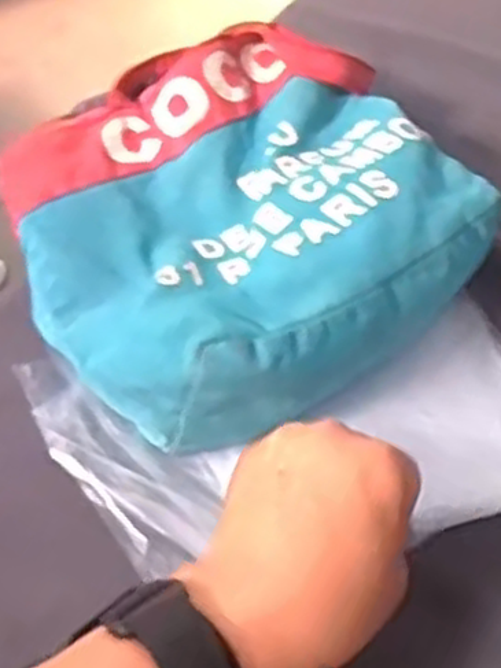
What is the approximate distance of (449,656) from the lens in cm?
39.2

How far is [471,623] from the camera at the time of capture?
400 mm

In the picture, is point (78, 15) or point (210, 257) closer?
point (210, 257)

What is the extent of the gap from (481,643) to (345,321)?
14.6cm

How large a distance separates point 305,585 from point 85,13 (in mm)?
1389

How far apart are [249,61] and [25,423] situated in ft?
0.835

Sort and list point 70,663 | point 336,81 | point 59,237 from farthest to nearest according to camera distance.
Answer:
point 336,81 > point 59,237 > point 70,663

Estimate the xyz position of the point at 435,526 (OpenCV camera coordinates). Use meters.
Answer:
(0.083, 0.085, 0.420)

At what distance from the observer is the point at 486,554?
1.368ft

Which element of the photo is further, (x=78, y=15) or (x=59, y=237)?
(x=78, y=15)

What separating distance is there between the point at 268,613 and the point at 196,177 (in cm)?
26.0

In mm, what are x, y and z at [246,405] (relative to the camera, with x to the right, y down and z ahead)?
(-2, 32, 420)

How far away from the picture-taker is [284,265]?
43.4cm

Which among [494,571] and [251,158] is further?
[251,158]

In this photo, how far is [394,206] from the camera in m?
0.445

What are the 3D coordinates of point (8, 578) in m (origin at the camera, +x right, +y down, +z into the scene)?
(-0.102, 0.102, 0.397)

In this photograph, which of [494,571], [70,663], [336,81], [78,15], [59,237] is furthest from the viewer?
[78,15]

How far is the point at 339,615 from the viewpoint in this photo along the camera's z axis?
0.325 m

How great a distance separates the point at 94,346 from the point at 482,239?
0.681ft

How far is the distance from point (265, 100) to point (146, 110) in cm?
7.2

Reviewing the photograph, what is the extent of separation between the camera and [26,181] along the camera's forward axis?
48.4 cm

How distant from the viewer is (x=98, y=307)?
1.522 ft

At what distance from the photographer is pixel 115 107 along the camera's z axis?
1.720ft
